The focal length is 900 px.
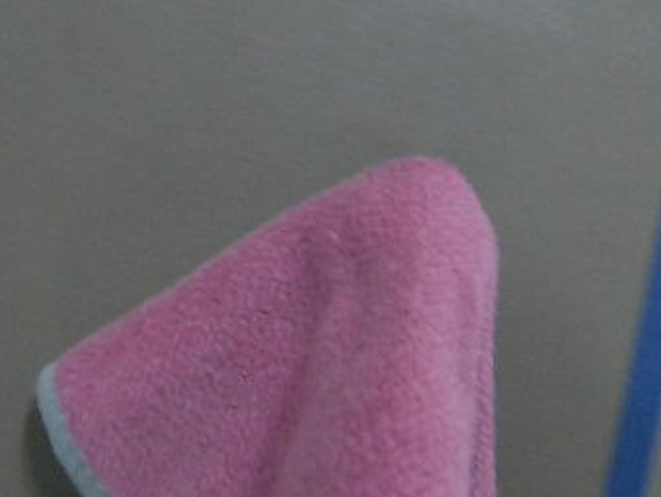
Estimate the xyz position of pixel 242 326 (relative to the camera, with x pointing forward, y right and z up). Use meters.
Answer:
(0.185, -0.018, -0.016)

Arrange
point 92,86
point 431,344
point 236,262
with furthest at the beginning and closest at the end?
1. point 92,86
2. point 236,262
3. point 431,344

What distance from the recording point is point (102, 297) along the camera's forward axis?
8.17 inches

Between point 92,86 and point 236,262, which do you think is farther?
point 92,86

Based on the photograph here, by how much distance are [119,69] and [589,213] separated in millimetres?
117

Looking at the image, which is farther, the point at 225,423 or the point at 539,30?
the point at 539,30

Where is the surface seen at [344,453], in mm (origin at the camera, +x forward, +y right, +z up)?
(164, 2, -37)

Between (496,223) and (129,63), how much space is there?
0.313 feet

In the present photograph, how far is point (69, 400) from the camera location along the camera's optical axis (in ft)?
0.62

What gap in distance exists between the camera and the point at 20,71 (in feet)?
0.68

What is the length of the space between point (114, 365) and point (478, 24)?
0.387 feet

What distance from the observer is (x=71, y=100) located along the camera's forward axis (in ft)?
0.69

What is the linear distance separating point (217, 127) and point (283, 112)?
0.02 m

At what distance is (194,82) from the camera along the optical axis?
0.21 metres

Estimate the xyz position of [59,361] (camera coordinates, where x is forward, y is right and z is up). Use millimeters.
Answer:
(198, -60, -25)

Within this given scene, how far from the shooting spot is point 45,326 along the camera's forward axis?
0.675 ft

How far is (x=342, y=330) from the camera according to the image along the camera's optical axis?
0.578 ft

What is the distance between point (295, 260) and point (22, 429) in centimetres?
7.7

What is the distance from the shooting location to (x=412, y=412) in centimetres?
16.3

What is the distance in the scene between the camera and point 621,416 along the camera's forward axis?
0.22 m

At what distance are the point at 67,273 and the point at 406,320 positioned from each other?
8.4 centimetres

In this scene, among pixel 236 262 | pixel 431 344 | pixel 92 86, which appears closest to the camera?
pixel 431 344

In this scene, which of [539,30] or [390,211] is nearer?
[390,211]
